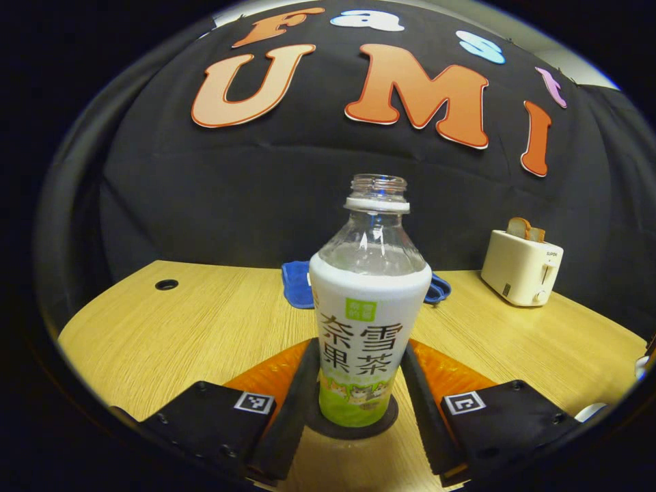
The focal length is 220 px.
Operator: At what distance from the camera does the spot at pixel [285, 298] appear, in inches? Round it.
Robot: 15 in
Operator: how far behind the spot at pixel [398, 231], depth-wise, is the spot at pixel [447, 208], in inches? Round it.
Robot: 14 in
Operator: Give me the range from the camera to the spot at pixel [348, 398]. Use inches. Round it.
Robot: 4 in
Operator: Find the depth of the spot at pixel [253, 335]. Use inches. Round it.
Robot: 10 in
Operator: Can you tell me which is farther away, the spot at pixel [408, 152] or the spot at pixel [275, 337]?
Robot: the spot at pixel [408, 152]
